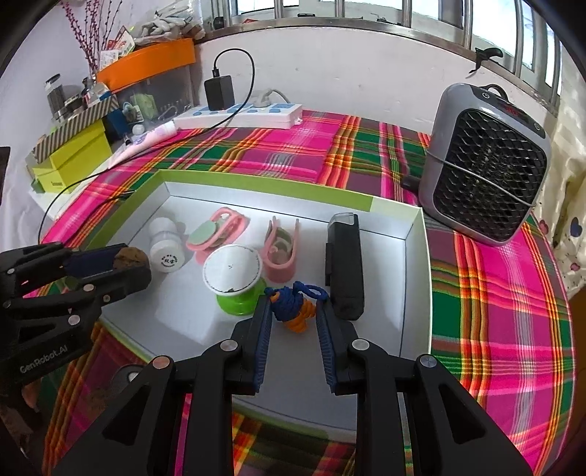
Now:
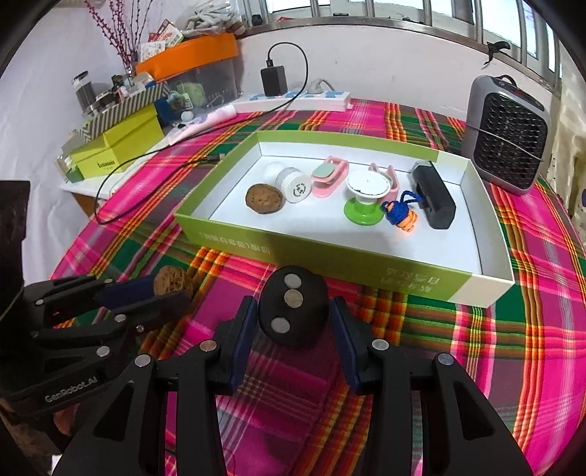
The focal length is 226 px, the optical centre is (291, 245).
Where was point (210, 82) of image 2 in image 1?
[162, 93]
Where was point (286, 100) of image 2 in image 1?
[227, 115]
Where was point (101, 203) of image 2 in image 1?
[46, 230]
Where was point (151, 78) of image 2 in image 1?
[107, 88]
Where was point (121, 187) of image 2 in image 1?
[62, 214]
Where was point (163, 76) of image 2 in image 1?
[117, 87]
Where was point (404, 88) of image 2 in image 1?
[372, 99]
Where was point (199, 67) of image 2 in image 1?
[150, 78]
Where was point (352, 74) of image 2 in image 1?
[313, 83]
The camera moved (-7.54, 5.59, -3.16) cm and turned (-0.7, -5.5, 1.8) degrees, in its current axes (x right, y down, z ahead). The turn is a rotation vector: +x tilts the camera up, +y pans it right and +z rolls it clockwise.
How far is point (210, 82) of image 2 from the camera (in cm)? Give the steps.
Match in image 1: (162, 93)
Lens distortion: too large to triangulate
Depth: about 43.5 cm
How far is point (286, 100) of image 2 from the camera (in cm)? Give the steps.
Match in image 1: (227, 115)
Lens distortion: too large to triangulate
Depth: about 36.6 cm
